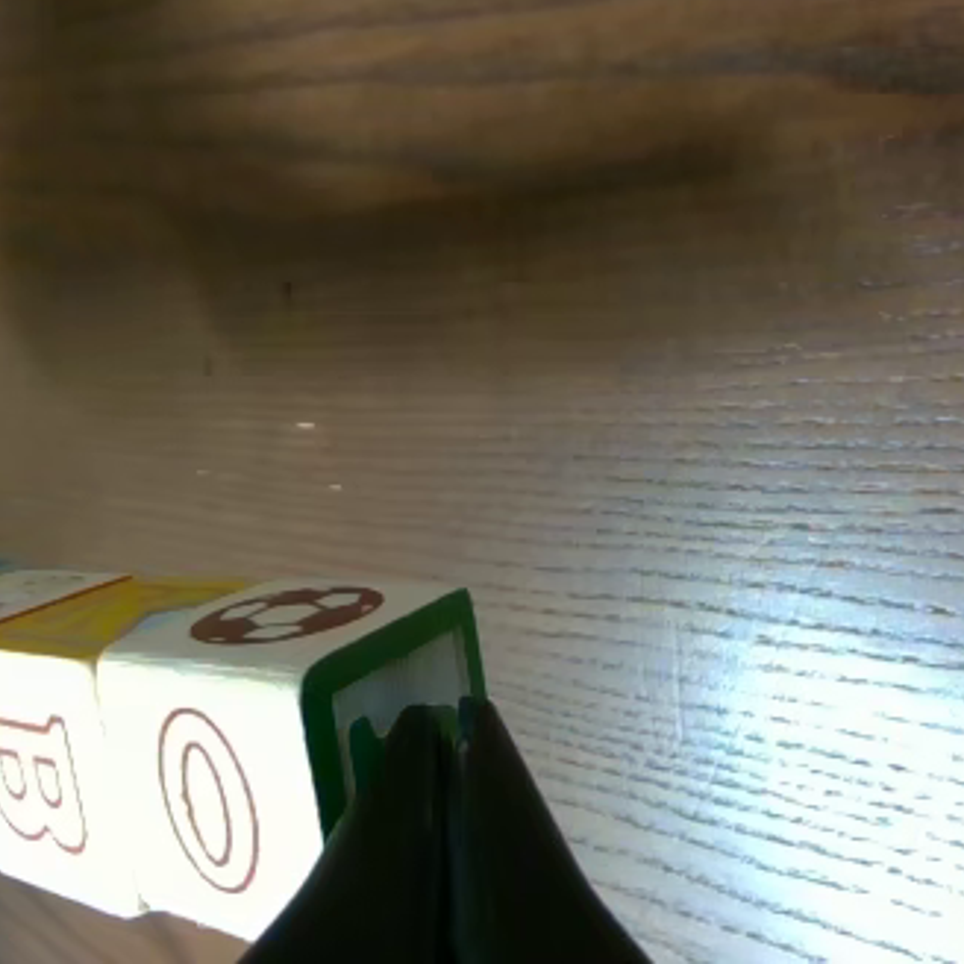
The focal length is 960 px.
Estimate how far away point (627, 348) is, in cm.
19.0
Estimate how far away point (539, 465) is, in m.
0.207
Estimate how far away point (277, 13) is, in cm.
22.8
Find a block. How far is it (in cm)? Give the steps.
Pixel: (57, 836)
Endpoints: (15, 873), (105, 587)
Span in the image = √((105 - 15)² + (873 - 587)²) = 300 px
Actual span ≈ 3.7 cm
Depth = focal length × actual span / span in the image = 960 × 3.7 / 300 = 11.8 cm
